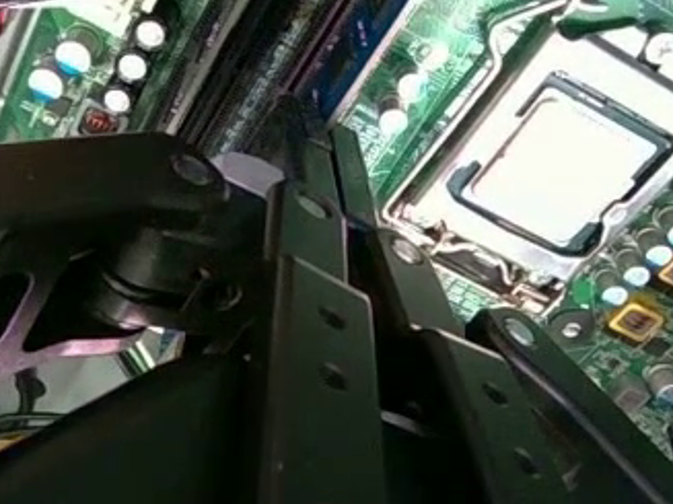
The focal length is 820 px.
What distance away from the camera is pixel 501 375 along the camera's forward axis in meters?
0.10

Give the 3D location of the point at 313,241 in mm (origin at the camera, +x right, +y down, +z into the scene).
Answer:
(-3, -2, 116)

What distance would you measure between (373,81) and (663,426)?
140 mm

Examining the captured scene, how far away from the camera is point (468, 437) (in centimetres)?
9.1

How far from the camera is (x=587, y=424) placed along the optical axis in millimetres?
116

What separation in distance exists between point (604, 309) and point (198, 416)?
0.16m

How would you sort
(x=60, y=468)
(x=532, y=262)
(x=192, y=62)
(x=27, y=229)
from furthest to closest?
(x=532, y=262) → (x=192, y=62) → (x=27, y=229) → (x=60, y=468)

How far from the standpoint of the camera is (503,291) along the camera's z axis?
21.3 cm

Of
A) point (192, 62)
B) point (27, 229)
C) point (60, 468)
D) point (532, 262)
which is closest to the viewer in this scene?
point (60, 468)

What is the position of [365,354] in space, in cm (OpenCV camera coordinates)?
(0.3, 1.2, 9.5)

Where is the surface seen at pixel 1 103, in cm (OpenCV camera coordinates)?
(-8.2, -3.6, 19.2)

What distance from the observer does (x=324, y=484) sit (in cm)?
7.3

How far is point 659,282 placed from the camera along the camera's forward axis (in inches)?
8.40

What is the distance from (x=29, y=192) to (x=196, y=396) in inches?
1.25

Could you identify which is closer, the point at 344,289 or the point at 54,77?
the point at 344,289

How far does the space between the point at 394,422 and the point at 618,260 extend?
0.12 metres

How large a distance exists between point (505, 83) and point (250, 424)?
12.0 cm

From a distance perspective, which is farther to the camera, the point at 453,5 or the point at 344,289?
the point at 453,5

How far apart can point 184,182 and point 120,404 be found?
0.04 metres

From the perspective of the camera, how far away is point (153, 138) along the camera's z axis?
11.5 cm

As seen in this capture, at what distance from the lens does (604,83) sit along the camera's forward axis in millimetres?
178

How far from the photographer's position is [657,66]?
178mm
